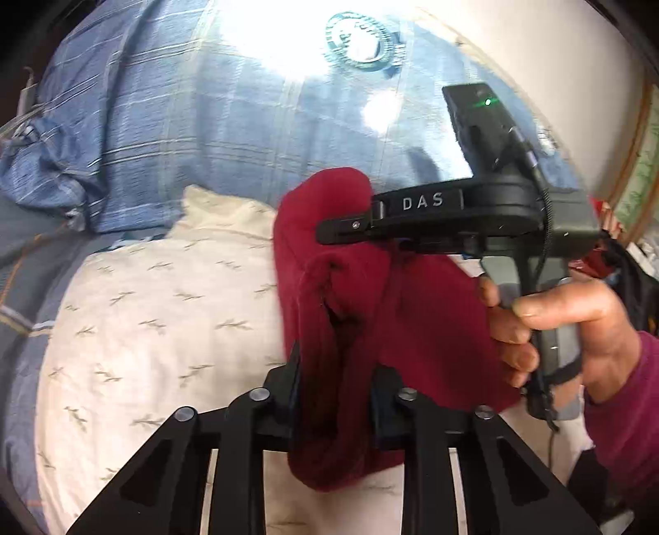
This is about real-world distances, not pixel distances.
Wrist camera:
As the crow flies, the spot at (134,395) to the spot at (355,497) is 16.7 centimeters.
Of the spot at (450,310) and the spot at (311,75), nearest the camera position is the spot at (450,310).
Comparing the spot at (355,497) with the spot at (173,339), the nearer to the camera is the spot at (355,497).
